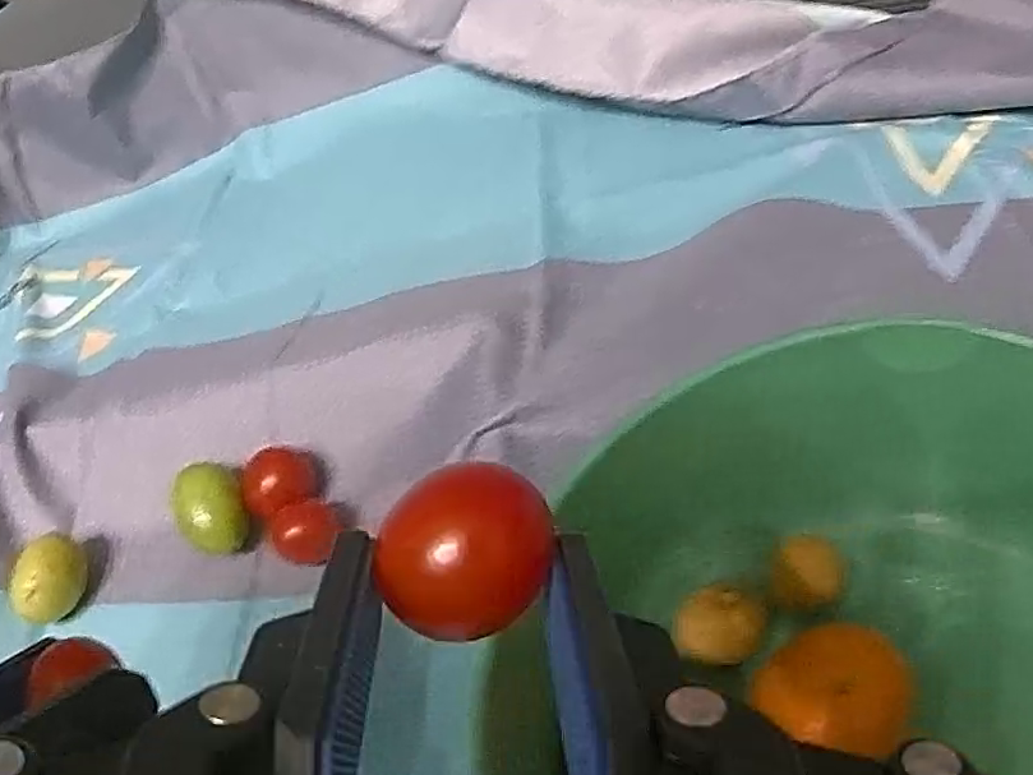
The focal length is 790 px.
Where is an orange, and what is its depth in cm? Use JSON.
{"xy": [838, 686], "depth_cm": 17.2}
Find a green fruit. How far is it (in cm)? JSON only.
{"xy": [51, 576], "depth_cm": 31.4}
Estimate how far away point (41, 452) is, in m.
0.379
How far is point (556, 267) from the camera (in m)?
0.367
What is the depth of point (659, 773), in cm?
7.2
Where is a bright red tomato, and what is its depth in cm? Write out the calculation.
Position in the image: (462, 553)
Edges: (376, 552), (552, 552)
Size in pixels = 552 - 376 = 176 px
Physical size: about 2.5 cm
Distance = focal length * physical size / size in pixels = 790 * 2.5 / 176 = 11.2 cm
